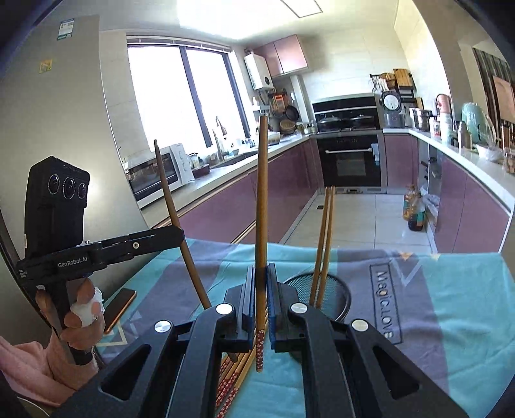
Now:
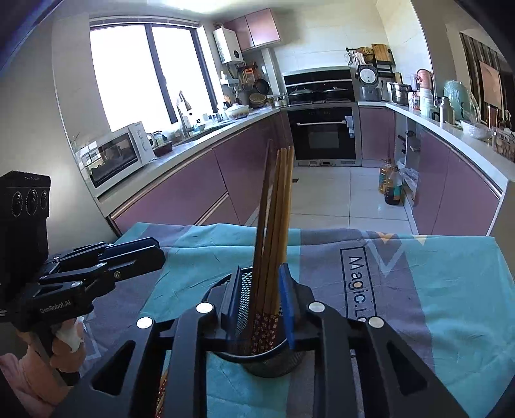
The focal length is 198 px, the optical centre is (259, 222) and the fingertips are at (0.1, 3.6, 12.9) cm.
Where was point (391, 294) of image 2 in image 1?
[409, 300]
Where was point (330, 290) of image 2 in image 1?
[362, 296]
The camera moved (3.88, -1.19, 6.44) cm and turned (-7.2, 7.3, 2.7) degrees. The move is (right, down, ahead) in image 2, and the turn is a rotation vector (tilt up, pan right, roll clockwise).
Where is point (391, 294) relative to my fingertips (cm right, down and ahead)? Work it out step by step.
Match in image 1: (409, 300)
Lens distortion: too large to triangulate
Depth: about 18.9 cm
Right of the camera: about 16.1 cm
Down from the camera: about 8.8 cm
Offset = (right, down, depth) - fingertips = (16.1, 8.8, 18.9) - (0.1, 3.6, 12.9) = (16.0, 5.2, 6.0) cm
Would closing now pinch that exact spot? no
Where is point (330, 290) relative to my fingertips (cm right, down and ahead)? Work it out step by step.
Match in image 1: (362, 296)
Lens distortion: too large to triangulate
Depth: about 22.0 cm
Right of the camera: about 8.7 cm
Down from the camera: about 8.3 cm
Offset = (right, down, depth) - fingertips = (8.7, 8.3, 22.0) - (0.1, 3.6, 12.9) = (8.6, 4.7, 9.1) cm
Would closing now pinch that exact spot? no
